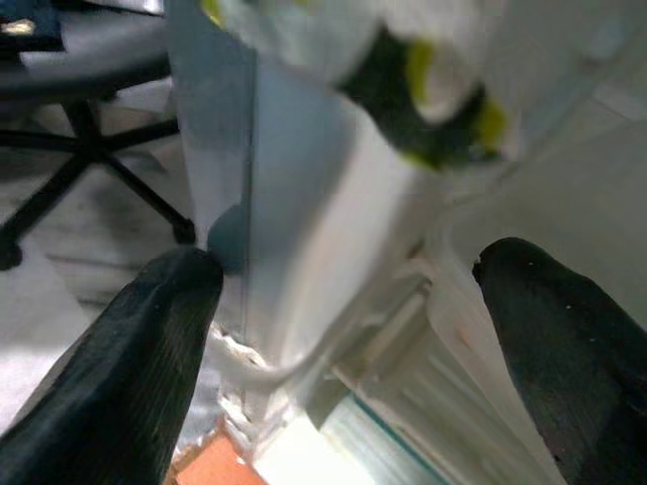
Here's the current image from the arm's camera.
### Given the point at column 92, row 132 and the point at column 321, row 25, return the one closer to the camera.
The point at column 321, row 25.

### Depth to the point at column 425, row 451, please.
29.3 centimetres.

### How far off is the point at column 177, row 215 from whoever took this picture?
81.5 centimetres.

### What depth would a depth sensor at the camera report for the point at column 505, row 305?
8.8 centimetres.

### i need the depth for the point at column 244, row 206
8.4 centimetres.

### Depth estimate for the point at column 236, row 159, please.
7.6 centimetres.

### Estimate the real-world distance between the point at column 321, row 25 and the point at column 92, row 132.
90.3 centimetres.

